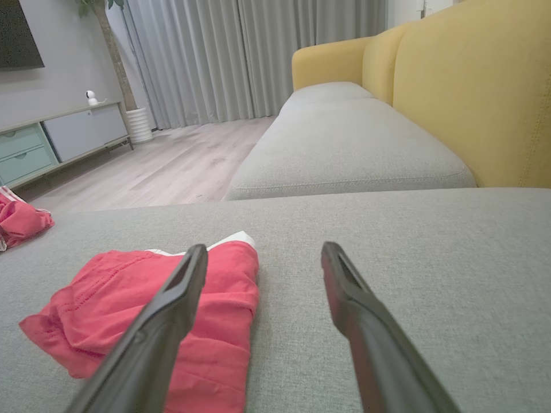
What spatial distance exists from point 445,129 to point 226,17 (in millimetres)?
3372

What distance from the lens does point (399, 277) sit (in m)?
0.265

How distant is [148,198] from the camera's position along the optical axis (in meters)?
1.643

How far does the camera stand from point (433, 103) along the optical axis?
2.986ft

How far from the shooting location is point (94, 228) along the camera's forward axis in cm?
45.6

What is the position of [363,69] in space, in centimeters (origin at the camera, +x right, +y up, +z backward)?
(73.0, 114.4, -249.2)

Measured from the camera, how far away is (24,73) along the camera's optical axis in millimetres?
2233

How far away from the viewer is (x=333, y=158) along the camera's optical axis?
2.265 feet

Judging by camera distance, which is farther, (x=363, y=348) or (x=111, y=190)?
(x=111, y=190)

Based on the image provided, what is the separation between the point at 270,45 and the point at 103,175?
7.882 feet

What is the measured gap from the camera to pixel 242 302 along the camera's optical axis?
0.702 feet

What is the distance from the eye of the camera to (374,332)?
0.070 meters

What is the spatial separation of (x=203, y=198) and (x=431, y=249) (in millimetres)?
1356

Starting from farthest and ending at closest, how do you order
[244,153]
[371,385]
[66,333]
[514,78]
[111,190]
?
1. [244,153]
2. [111,190]
3. [514,78]
4. [66,333]
5. [371,385]

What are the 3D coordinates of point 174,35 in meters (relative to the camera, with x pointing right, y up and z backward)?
(-1.228, 2.076, -3.506)

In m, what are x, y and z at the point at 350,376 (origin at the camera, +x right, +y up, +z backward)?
(0.053, -0.118, -0.189)

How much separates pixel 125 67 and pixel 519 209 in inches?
160.59

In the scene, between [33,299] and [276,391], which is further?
[33,299]

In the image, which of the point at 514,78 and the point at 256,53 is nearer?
the point at 514,78

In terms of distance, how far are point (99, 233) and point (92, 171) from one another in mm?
2426

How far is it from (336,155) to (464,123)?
0.317 meters

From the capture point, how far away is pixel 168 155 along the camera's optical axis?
8.401 feet

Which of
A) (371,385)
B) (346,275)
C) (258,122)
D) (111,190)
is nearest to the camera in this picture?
(371,385)
